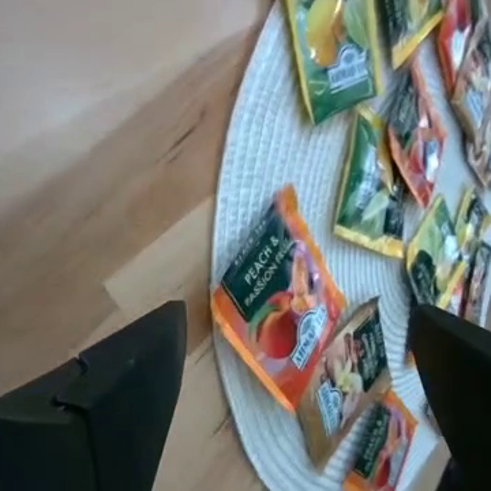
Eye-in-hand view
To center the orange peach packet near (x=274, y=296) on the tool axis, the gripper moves 8 mm to the left and 23 mm down.
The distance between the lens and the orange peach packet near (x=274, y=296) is 177 mm.
